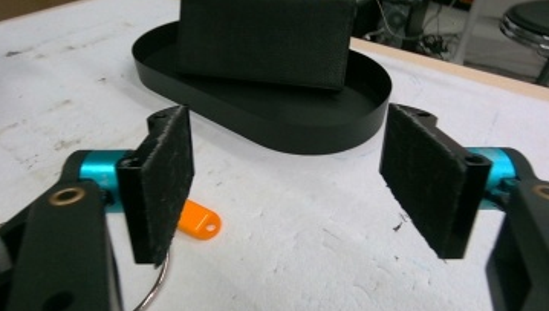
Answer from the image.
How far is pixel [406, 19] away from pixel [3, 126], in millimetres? Around 1620 millimetres.
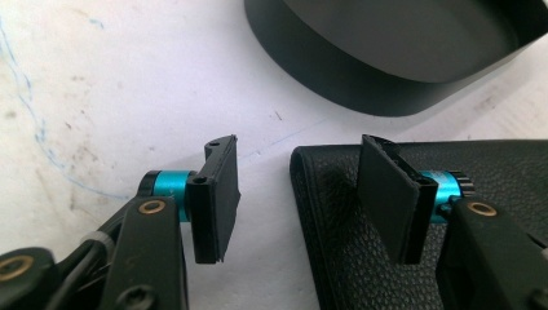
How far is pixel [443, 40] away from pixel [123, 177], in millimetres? Around 252 millimetres.
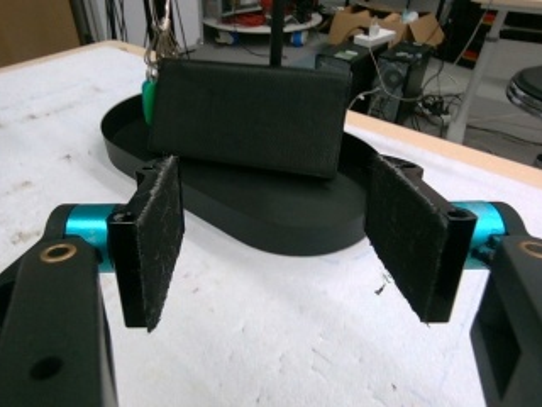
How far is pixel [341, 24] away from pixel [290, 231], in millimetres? Around 2132 millimetres.
